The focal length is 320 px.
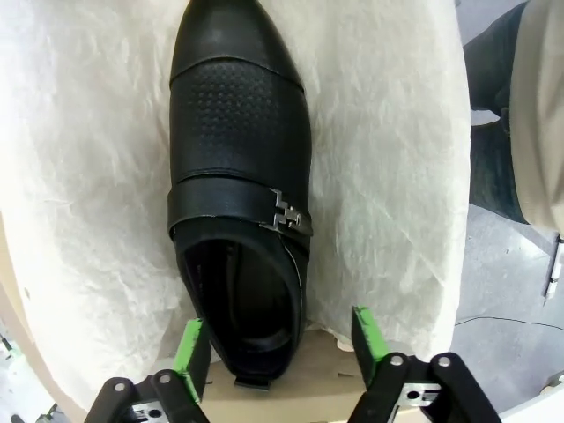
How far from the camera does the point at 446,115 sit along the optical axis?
0.115 meters

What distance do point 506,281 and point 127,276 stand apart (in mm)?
1582

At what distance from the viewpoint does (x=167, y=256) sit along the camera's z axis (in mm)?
200

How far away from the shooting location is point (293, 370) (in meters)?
0.225

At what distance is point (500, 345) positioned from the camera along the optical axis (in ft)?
4.388

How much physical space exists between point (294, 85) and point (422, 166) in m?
0.107

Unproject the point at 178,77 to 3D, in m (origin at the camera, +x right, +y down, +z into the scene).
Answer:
(-0.066, -0.090, 0.183)

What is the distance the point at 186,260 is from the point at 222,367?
0.120 meters

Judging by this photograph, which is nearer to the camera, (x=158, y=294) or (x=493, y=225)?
(x=158, y=294)

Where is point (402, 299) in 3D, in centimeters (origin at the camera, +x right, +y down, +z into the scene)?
(6.7, 4.4, 16.6)

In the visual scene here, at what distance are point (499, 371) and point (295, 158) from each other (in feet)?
6.422

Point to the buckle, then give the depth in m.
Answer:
(286, 213), 0.180 m

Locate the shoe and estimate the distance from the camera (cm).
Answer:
(238,176), 17.3 cm

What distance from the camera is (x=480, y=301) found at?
1.271m

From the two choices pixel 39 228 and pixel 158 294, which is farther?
pixel 158 294

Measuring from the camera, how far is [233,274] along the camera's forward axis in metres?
0.201

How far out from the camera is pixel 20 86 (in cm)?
12.0

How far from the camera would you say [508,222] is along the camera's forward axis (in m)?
1.147

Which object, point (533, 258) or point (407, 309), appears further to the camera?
point (533, 258)
